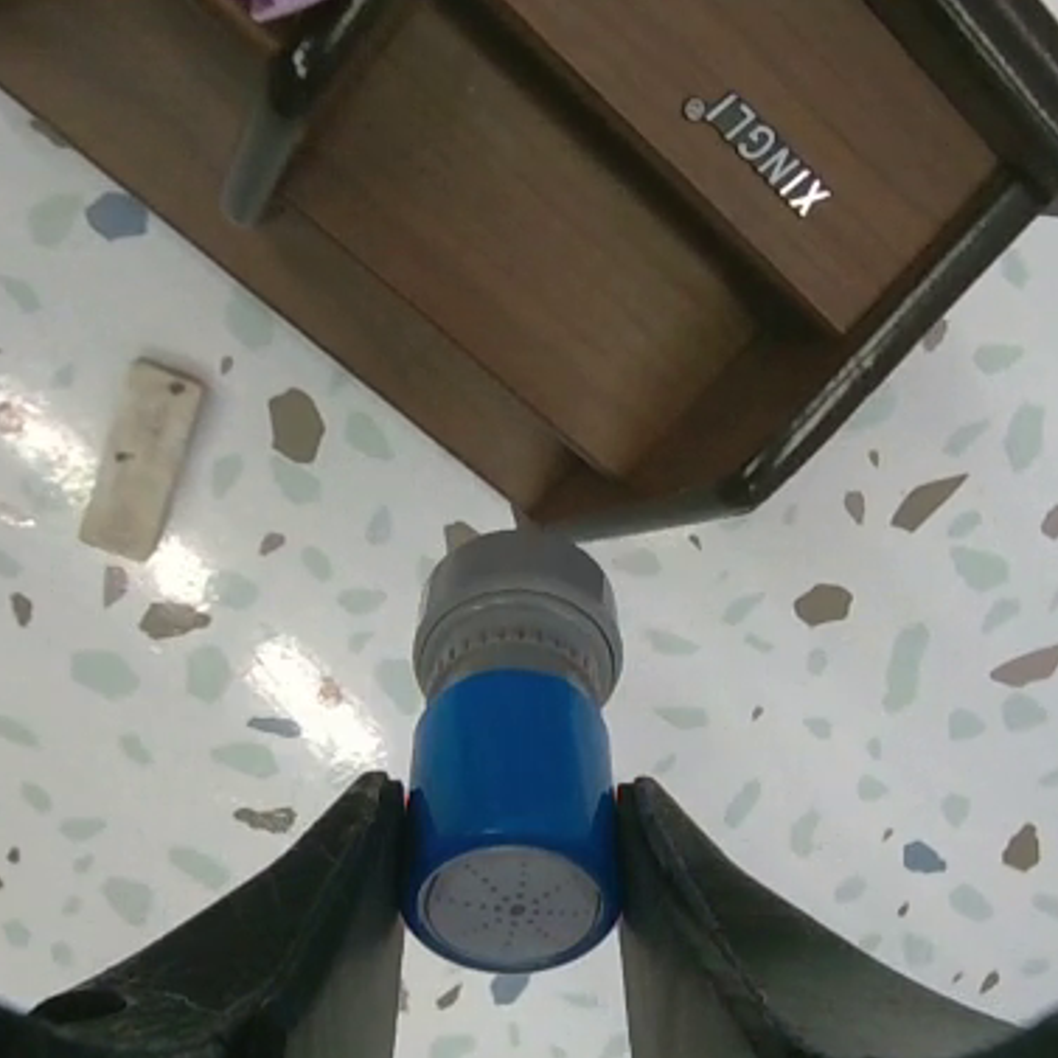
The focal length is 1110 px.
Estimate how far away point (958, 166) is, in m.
0.186
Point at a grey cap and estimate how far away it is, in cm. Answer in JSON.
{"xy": [514, 601], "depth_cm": 16.1}
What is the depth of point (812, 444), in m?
0.199
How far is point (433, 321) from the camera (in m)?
0.227
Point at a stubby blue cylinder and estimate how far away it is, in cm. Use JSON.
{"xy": [514, 860], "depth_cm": 12.6}
